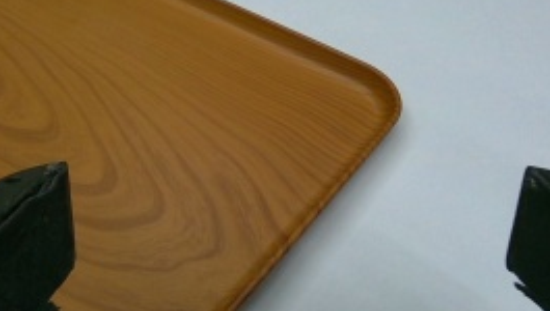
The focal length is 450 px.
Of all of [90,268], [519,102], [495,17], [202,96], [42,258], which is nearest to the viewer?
[42,258]

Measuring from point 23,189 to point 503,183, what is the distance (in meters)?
0.207

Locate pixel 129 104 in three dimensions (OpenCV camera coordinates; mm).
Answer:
(-76, -27, 231)

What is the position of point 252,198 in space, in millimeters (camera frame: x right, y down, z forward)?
(-10, 18, 198)

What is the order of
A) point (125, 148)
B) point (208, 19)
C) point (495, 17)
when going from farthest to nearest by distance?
1. point (495, 17)
2. point (208, 19)
3. point (125, 148)

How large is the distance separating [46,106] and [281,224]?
137mm

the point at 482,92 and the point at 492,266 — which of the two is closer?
the point at 492,266

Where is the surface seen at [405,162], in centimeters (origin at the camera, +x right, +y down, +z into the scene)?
(6.3, 0.3, 22.4)

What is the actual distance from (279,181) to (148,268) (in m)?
0.069

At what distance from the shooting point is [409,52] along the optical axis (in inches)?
11.38

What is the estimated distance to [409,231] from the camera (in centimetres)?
19.7

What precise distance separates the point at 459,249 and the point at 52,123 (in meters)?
0.197

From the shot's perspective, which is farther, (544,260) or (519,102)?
(519,102)

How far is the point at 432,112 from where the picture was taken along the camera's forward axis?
25.1 cm

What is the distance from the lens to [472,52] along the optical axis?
293mm

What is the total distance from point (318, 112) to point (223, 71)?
0.061 meters

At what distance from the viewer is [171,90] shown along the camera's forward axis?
24.2 cm

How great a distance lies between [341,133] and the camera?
0.753ft

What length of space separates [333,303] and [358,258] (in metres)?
0.023

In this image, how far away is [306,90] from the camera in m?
0.251

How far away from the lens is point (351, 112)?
240mm

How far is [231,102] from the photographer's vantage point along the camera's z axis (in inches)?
9.41

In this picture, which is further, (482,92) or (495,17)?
(495,17)
